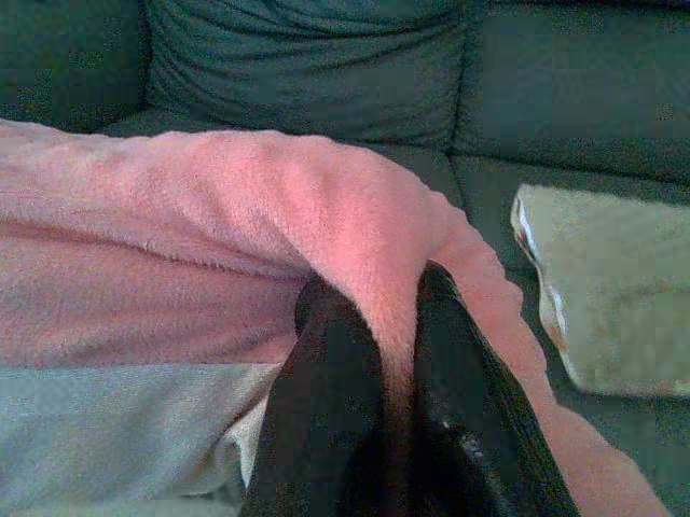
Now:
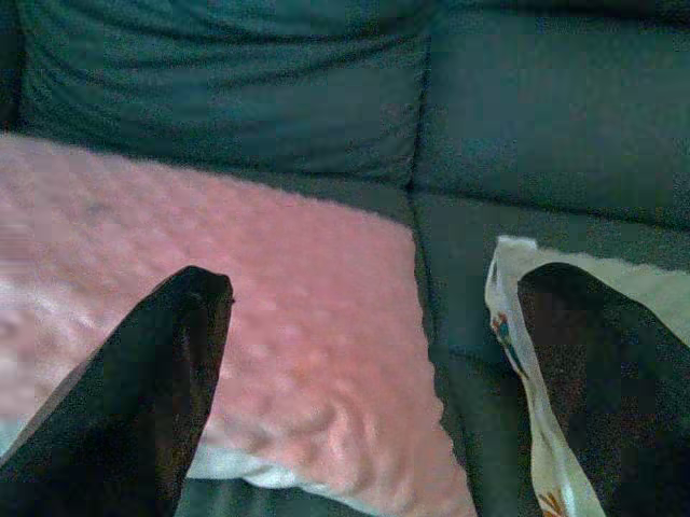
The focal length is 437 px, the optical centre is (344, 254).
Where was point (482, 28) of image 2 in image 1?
[510, 20]
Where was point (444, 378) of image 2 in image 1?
hidden
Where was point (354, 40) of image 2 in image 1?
[407, 34]
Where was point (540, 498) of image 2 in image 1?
[544, 330]
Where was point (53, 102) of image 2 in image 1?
[174, 89]
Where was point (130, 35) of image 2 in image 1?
[237, 35]
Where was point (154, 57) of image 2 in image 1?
[254, 52]
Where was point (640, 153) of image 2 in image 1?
[640, 120]
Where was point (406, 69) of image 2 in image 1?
[448, 56]
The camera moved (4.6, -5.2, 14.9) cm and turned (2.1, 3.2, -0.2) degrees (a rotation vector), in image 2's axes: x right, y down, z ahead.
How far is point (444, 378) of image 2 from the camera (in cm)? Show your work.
Match in image 1: hidden, so can't triangulate
Estimated depth ≈ 31.4 cm
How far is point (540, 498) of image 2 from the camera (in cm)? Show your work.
Match in image 1: (544, 330)
Lens distortion: small
Without the rotation = (544, 330) rotated by (-2.1, -3.2, 0.2) degrees = (516, 345)
Shift in y = 345 - 498 = -153 px
Pixels from centre = 345 - 254 = 91 px
Depth = (focal length × move down - pixels from centre × move ahead) / shift = (437 × (-5.2) - 91 × 14.9) / (-153) = (-2272.4 - 1355.9) / (-153) = -3628.3 / (-153) = 23.7 cm
